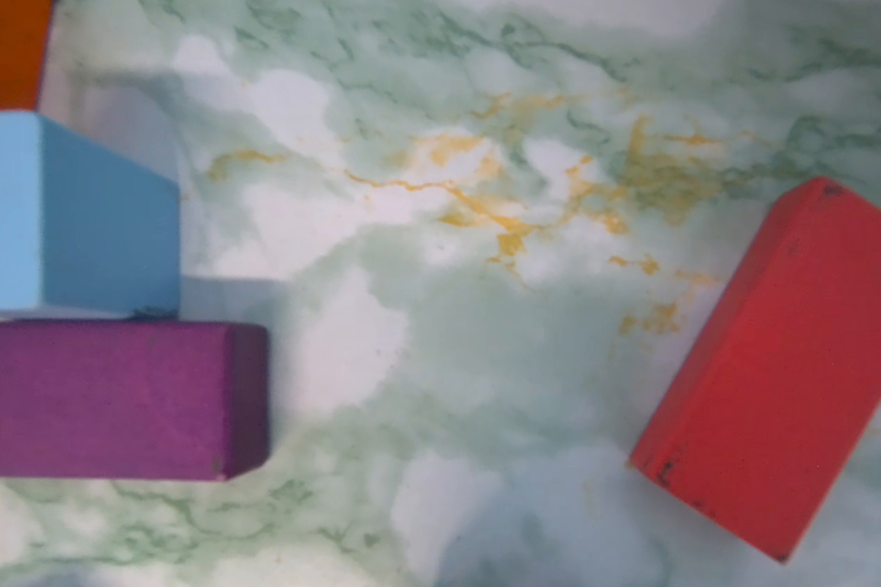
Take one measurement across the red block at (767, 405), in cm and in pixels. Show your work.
Real size ≈ 6.1 cm
Edge pixels: (705, 514), (880, 211)
Size in pixels = sqrt((880 - 705)^2 + (514 - 211)^2) = 350 px
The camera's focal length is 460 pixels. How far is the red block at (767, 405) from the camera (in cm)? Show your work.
Distance from the camera = focal length * real size / size in pixels = 460 * 6.1 / 350 = 8.0 cm
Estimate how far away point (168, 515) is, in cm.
10.5
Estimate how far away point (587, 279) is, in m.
0.102
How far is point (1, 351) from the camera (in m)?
0.092
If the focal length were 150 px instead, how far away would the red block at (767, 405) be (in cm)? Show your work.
Distance from the camera = focal length * real size / size in pixels = 150 * 6.1 / 350 = 2.6 cm
